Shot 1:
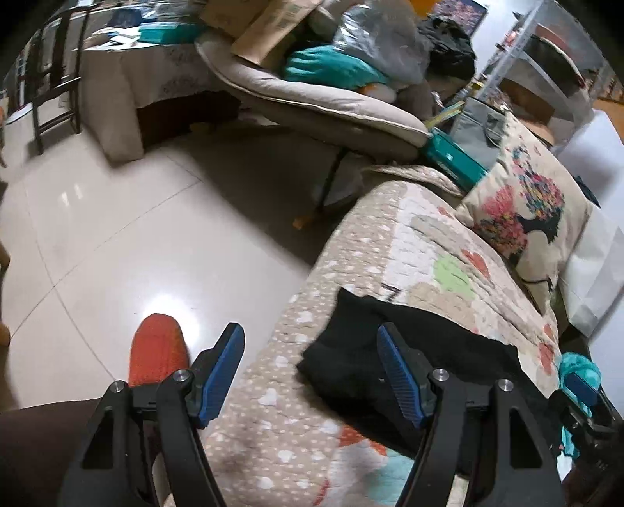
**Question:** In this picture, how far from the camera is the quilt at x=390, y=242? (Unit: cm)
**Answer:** 31.9 cm, roughly.

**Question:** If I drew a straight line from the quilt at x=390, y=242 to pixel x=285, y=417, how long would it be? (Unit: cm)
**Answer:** Just about 25.4 cm.

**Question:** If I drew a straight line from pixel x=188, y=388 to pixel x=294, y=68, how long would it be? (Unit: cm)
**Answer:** roughly 63.4 cm

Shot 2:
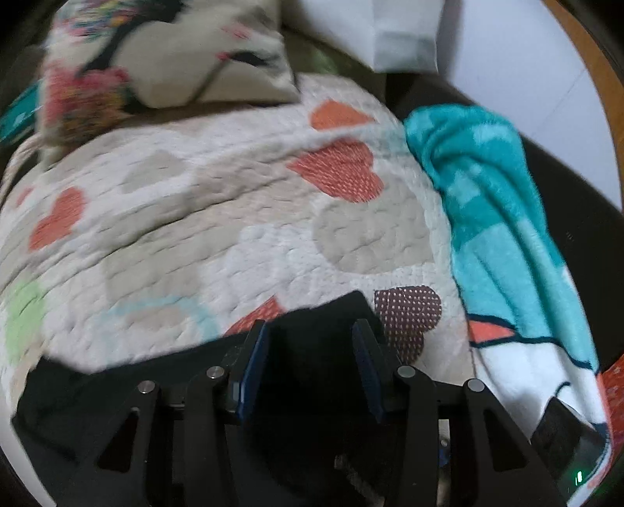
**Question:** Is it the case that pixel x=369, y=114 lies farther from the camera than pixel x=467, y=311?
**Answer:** yes

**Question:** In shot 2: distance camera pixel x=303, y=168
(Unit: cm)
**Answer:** Approximately 22.1 cm.

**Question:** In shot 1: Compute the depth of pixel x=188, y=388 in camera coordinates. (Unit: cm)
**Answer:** Approximately 6.6 cm.

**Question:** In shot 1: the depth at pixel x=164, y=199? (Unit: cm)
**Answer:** The depth is 63.0 cm.

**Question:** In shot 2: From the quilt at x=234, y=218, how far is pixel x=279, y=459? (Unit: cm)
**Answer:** Around 18.7 cm.

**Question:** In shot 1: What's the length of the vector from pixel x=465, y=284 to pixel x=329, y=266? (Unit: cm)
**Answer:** Looks like 22.0 cm.

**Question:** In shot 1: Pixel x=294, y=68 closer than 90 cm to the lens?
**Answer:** yes

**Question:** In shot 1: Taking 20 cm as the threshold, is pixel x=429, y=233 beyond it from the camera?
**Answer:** yes

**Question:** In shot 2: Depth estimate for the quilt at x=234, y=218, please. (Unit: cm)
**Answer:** About 19.2 cm.

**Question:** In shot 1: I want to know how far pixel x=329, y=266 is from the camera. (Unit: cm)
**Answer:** Depth: 31.0 cm.

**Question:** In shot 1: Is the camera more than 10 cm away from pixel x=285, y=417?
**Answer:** yes

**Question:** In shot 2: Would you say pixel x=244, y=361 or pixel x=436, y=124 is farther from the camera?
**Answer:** Pixel x=436, y=124.

